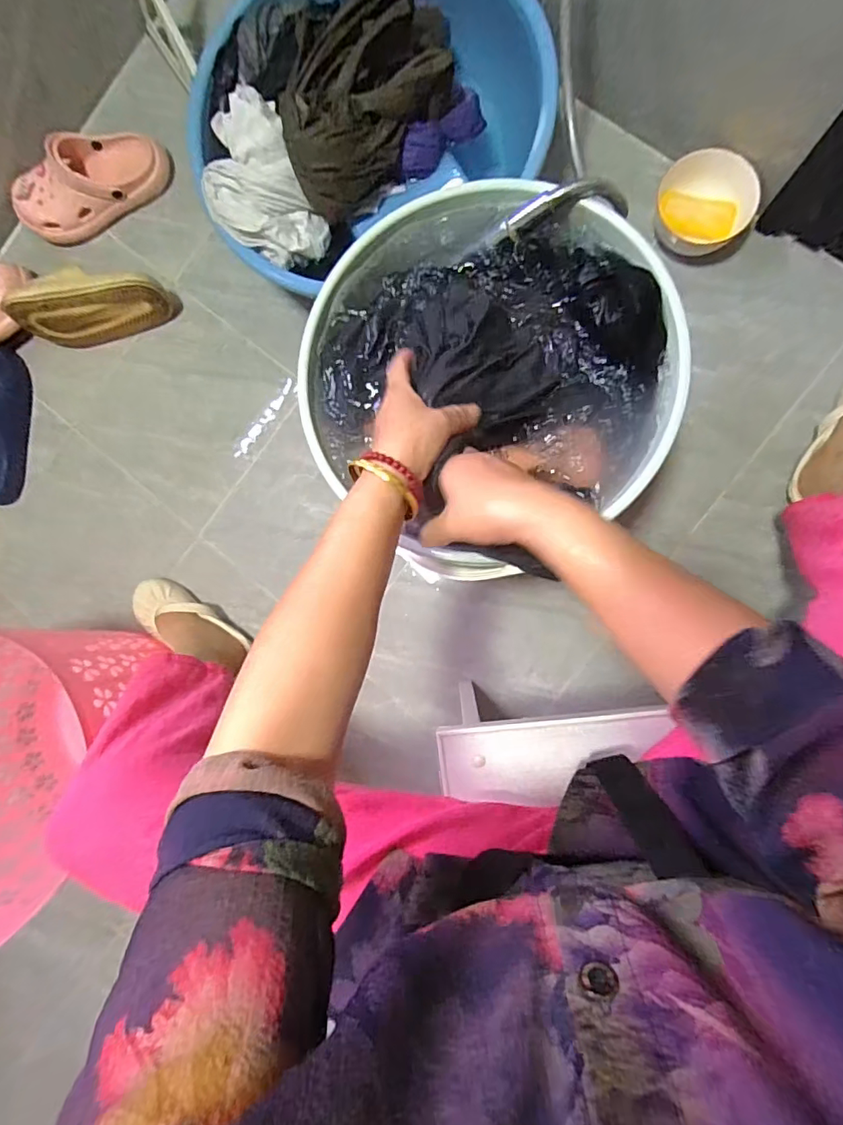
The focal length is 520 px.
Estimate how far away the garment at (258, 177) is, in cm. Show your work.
Opposite edges: (237, 85), (317, 261)
Real size ≈ 25.2 cm
Size in pixels = √((317 - 237)² + (261 - 85)²) = 193 px
Distance = focal length × real size / size in pixels = 520 × 25.2 / 193 = 67.9 cm
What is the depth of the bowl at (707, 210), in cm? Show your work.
Opposite edges: (707, 148), (707, 256)
Real size ≈ 15.0 cm
Size in pixels = 256 - 148 = 108 px
Distance = focal length × real size / size in pixels = 520 × 15.0 / 108 = 72.2 cm
